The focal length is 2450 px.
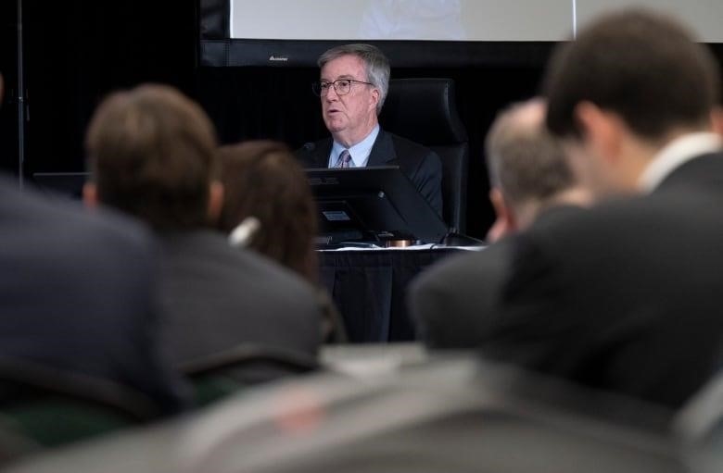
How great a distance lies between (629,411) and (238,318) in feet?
6.57

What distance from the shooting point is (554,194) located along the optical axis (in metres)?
3.66

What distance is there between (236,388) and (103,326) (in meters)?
0.27

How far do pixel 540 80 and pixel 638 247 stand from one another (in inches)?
407

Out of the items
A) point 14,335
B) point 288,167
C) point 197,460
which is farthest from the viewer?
point 288,167

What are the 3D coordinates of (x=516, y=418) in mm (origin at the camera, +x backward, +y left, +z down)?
(-1079, -68, 80)

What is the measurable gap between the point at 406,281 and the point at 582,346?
4.91 m

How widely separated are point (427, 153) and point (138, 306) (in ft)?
24.4

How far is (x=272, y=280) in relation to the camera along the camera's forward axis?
3293 mm

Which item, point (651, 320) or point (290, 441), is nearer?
point (290, 441)

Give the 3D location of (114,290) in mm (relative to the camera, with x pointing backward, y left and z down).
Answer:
(-2398, 242, 53)

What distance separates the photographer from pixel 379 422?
106 cm

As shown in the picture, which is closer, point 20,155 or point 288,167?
point 288,167

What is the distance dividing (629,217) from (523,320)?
174 millimetres

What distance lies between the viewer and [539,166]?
363 centimetres

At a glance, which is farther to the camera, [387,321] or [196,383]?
[387,321]

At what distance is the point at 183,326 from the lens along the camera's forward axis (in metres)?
3.10

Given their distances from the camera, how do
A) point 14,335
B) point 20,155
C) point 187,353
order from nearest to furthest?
1. point 14,335
2. point 187,353
3. point 20,155

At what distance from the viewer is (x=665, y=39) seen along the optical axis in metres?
2.94

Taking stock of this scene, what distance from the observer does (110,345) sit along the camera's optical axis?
2.41m

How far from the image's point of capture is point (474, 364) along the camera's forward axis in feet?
4.45

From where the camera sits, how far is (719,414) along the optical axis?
1.71 metres

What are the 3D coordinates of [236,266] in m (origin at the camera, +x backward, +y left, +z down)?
(-3.23, 0.16, 0.04)
